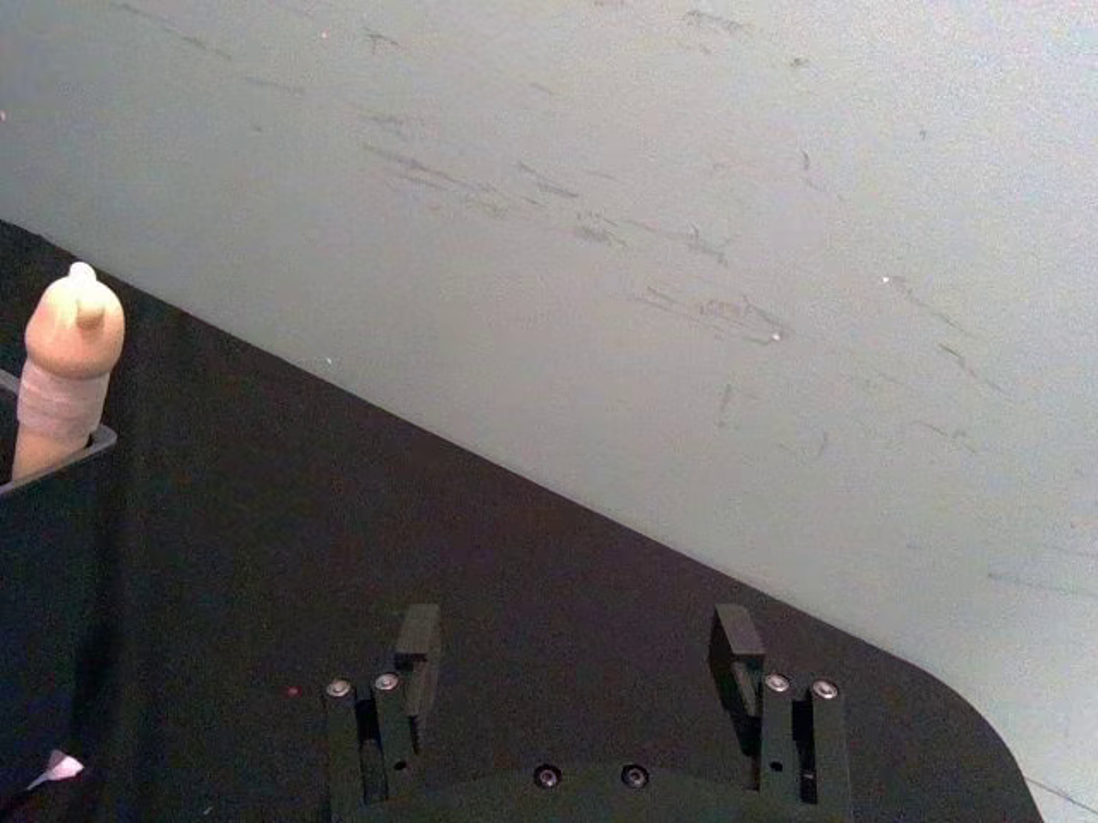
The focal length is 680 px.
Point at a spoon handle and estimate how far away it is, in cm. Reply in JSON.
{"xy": [69, 364], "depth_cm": 13.7}
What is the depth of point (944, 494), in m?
0.389
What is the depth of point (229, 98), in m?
0.423
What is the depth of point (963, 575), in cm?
40.3
